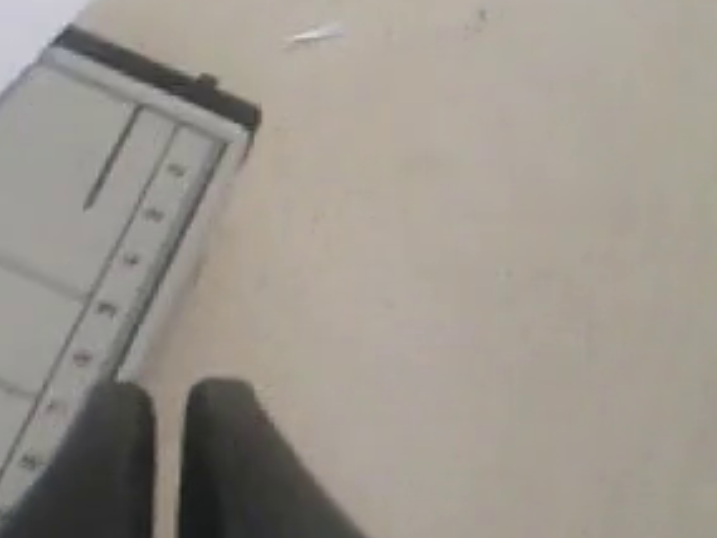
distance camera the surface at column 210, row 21 27.6 centimetres
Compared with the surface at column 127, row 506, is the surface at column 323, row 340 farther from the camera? Yes
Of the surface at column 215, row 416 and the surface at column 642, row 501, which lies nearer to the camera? The surface at column 215, row 416
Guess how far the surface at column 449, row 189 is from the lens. 27.2 centimetres
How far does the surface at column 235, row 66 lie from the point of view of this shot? 27.3 centimetres
